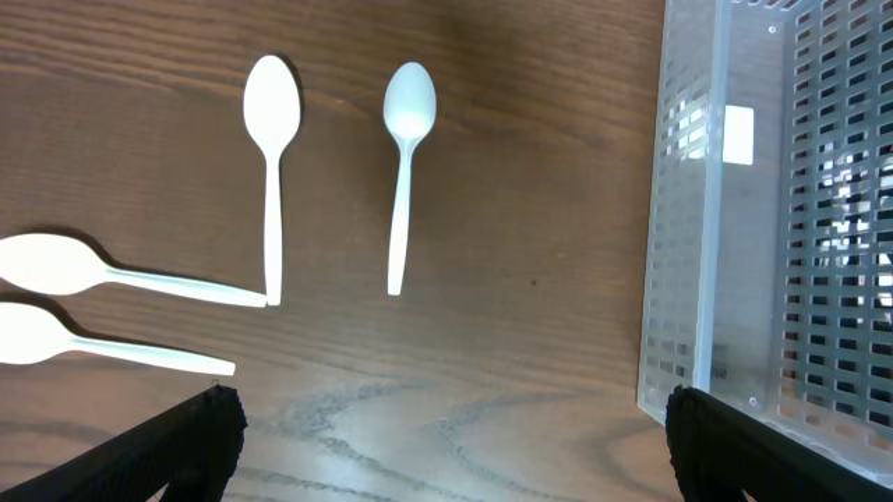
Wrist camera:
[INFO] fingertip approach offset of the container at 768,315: 21.6 cm
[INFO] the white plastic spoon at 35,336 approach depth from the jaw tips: 16.4 cm
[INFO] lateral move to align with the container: right 24.2 cm
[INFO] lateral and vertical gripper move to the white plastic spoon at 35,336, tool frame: left 26.7 cm, then down 10.4 cm
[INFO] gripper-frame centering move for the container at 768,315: right 24.2 cm, then down 12.2 cm
